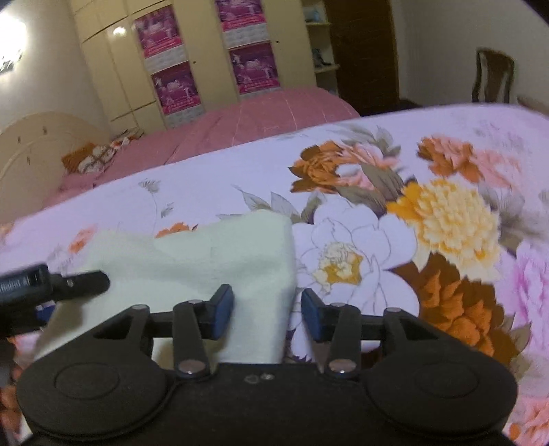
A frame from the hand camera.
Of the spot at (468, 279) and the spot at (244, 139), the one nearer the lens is the spot at (468, 279).
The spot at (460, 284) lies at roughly 145 millimetres from the camera.
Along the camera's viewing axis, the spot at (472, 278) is 145 millimetres out.
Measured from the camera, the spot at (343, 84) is 2515 millimetres away.
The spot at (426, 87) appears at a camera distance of 2159 millimetres.
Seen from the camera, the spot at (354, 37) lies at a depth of 2148 millimetres.
